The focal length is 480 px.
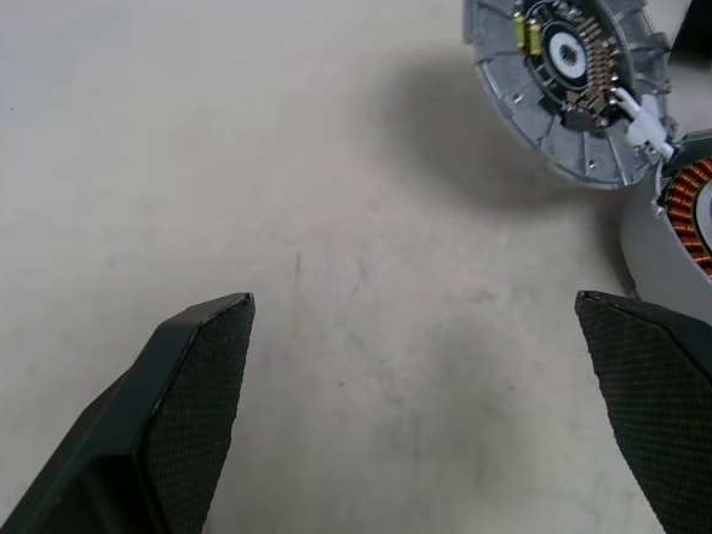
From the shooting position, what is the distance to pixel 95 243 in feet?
0.500

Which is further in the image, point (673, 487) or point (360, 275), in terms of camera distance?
point (360, 275)

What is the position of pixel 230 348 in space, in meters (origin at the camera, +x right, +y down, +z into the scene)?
(-0.023, 0.015, 0.088)

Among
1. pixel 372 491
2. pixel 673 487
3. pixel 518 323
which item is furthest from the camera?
pixel 518 323

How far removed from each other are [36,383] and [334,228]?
97 mm

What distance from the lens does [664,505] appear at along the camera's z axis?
7.2 centimetres

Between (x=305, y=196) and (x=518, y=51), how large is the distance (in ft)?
0.272

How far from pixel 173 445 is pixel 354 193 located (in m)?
0.124

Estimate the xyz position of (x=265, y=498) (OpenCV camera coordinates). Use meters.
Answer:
(-0.022, 0.056, 0.116)

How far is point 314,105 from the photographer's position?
7.77 inches

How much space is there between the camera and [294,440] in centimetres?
12.5

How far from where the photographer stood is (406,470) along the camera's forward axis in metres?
0.123

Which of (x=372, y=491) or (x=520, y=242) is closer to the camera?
(x=372, y=491)

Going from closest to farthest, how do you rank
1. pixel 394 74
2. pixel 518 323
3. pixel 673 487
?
pixel 673 487 → pixel 518 323 → pixel 394 74

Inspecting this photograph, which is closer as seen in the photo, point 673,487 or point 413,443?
point 673,487

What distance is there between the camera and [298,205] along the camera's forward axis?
169mm

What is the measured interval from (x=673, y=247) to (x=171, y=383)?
14.5 cm

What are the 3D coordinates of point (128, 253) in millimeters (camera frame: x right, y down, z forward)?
(-72, -4, 152)

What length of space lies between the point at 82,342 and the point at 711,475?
14.2 centimetres

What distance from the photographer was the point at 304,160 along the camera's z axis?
180mm

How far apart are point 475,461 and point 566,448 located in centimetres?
2.6

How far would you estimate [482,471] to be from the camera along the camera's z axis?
0.125 metres

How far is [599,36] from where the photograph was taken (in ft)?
0.528
